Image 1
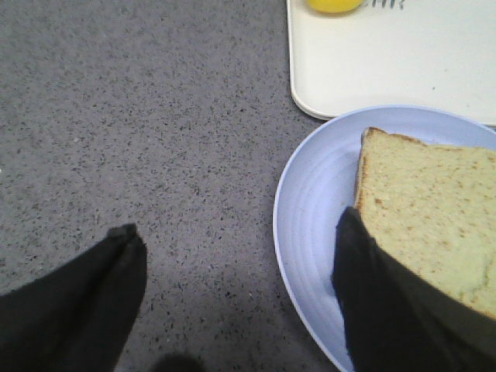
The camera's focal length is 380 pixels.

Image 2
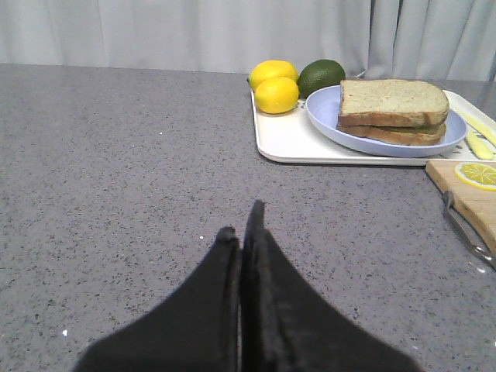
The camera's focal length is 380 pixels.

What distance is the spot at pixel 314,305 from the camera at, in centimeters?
7.7
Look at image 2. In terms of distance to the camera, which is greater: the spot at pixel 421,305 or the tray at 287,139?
tray at 287,139
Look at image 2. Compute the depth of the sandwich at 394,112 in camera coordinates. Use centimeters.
50.3
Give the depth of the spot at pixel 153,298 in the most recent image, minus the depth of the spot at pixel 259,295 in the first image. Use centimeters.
4.7
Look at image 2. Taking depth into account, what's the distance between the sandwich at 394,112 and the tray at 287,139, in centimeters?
14.5
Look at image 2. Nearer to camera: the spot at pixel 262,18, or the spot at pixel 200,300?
spot at pixel 200,300
